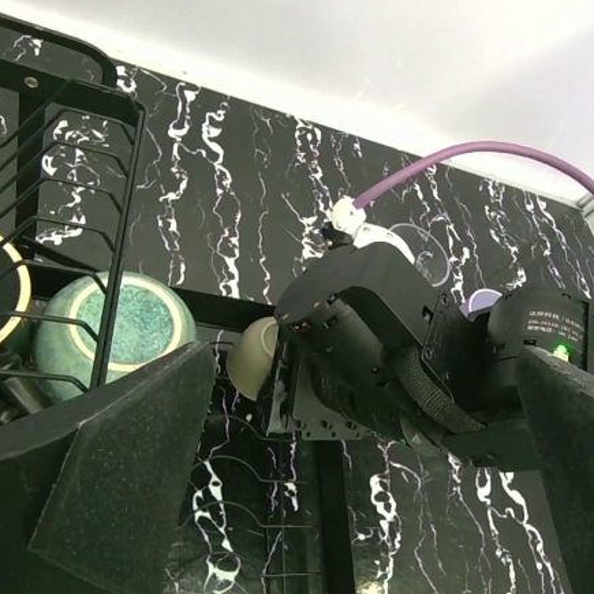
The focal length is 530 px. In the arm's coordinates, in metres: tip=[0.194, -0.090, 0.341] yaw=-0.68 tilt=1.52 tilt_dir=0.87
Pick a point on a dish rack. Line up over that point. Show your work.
Dish rack: pixel (34, 131)
Going straight down, the gripper lands at: (146, 564)
Gap right in the image ~ -0.139 m
Gap up in the image ~ 0.164 m
Image right, in the arm's axes = (cos(yaw), sin(yaw)) = (cos(-0.68), sin(-0.68)) = (0.778, -0.629)
Image up, in the arm's axes = (-sin(yaw), cos(yaw)) = (0.629, 0.778)
Move = gap right * image right + gap up * image up = -0.139 * (0.778, -0.629) + 0.164 * (0.629, 0.778) = (-0.005, 0.215) m
Target = tip + move = (0.194, -0.090) + (-0.005, 0.215) = (0.189, 0.125) m
Distance to move = sqrt((-0.005)**2 + 0.215**2) = 0.215 m
Lined up already (within 0.02 m)? 0.215 >= 0.02, so no
